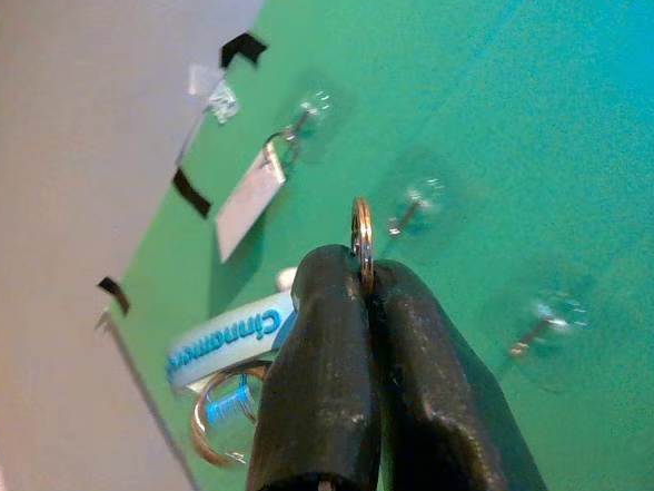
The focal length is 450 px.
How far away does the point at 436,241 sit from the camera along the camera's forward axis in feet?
0.739

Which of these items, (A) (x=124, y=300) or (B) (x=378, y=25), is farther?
(A) (x=124, y=300)

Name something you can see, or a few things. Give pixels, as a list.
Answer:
- key ring [359, 235]

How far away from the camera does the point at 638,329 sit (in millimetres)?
177

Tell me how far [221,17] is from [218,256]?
17.3 cm

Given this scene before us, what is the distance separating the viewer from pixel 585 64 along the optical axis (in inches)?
7.26

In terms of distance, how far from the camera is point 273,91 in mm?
286

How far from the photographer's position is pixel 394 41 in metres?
0.235

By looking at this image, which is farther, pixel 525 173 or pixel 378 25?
pixel 378 25

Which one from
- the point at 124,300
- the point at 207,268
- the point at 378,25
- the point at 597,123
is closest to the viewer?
the point at 597,123

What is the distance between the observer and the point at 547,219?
195 mm

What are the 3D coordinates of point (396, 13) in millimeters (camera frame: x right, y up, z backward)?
(37, 123, -234)

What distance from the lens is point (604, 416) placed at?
185 mm

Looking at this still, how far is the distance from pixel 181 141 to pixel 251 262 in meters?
0.122

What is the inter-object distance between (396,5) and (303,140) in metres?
0.090

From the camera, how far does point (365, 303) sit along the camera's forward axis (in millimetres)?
79

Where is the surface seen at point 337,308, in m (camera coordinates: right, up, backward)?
(0.002, -0.010, -0.068)

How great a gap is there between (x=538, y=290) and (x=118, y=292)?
36.5 centimetres
